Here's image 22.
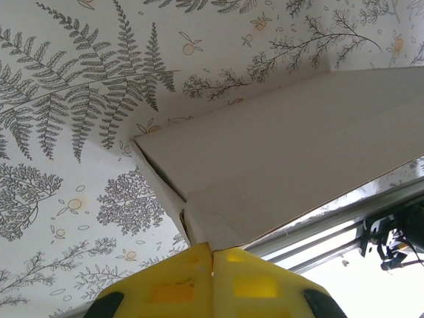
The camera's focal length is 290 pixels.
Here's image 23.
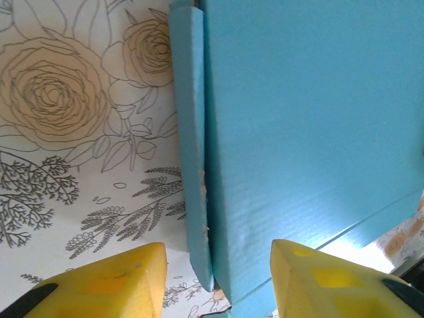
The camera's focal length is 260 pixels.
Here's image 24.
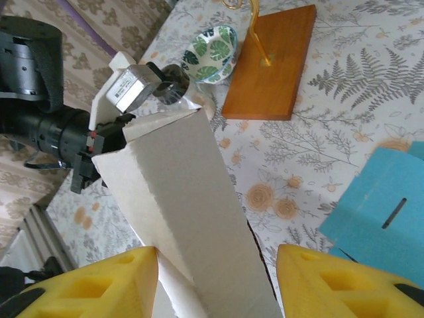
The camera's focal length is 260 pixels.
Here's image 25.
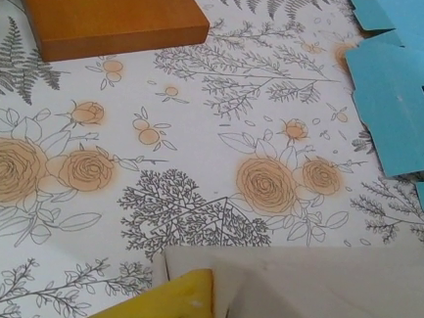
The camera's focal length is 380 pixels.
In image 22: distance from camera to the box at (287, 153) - 5 inches
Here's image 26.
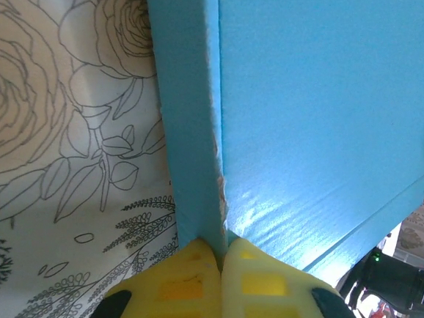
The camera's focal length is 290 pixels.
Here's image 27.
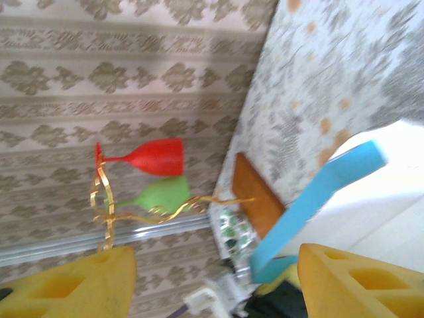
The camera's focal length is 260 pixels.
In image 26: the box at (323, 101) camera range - 4 inches
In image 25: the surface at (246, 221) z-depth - 9 inches
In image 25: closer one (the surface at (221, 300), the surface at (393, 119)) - The surface at (221, 300)
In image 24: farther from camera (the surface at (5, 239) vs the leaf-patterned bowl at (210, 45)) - The surface at (5, 239)
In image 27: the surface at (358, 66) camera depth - 12 inches
